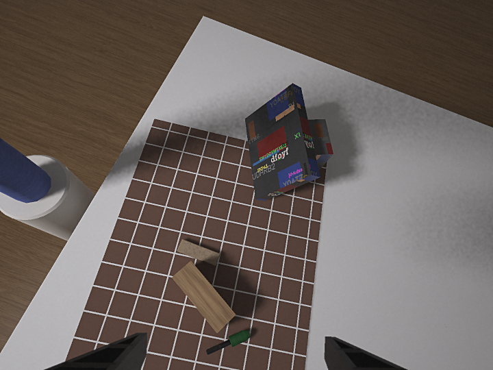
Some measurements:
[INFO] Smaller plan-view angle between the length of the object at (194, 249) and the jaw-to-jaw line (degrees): 19
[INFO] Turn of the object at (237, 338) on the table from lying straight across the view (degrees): 21
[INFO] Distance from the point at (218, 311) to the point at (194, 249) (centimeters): 8.8
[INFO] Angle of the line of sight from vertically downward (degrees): 22
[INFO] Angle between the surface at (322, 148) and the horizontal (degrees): 0
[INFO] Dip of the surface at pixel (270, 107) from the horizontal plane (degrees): 57
